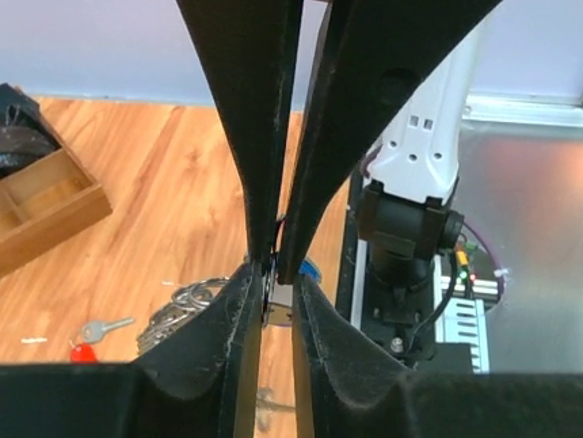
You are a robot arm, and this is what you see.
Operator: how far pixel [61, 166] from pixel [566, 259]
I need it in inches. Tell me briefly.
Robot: 23.1 inches or so.
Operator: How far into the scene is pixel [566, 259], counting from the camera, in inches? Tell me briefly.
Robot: About 22.3 inches.
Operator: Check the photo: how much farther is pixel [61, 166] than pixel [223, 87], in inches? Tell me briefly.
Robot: Roughly 21.3 inches.
